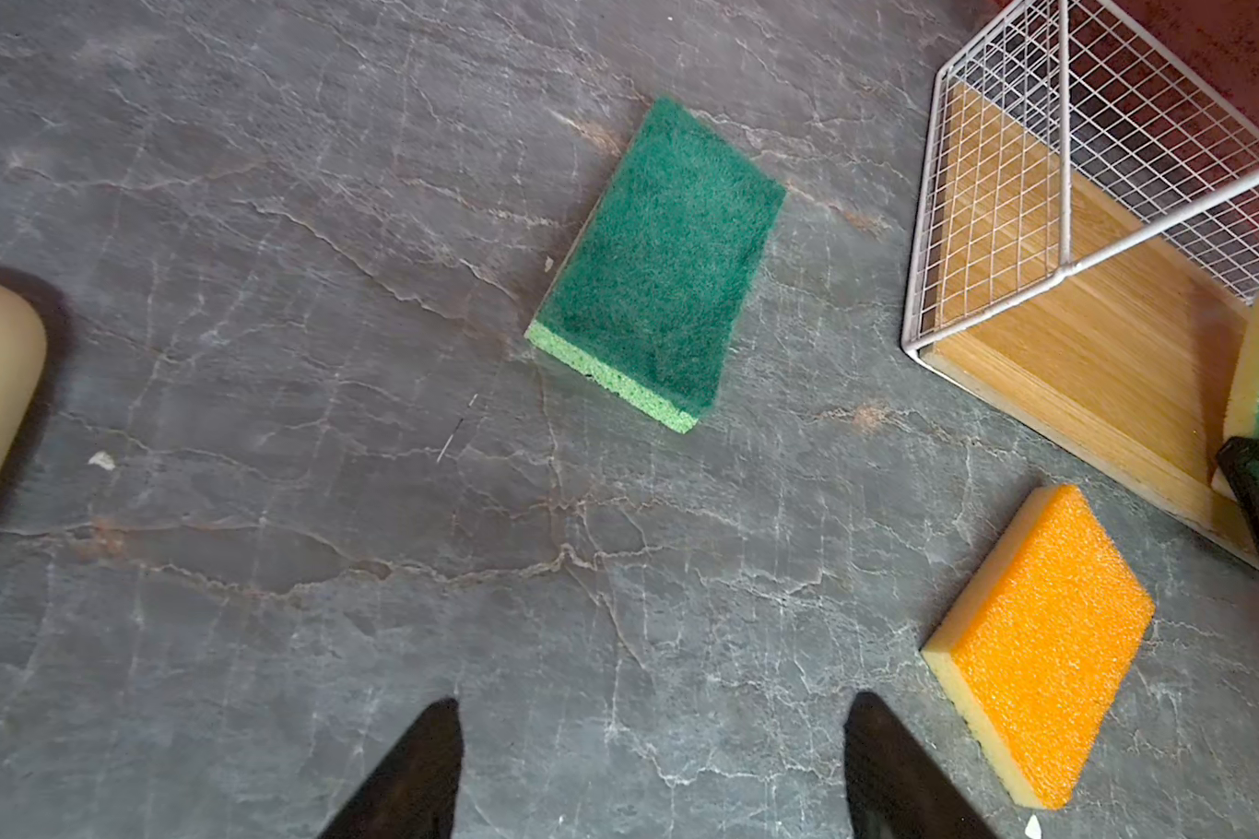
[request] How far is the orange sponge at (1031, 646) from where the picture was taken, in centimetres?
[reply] Approx. 25.6 centimetres
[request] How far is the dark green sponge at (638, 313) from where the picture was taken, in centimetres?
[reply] Approx. 22.6 centimetres
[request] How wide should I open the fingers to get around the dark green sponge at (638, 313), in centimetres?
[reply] Approx. 6.7 centimetres
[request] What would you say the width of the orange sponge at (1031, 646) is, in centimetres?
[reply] Approx. 7.8 centimetres
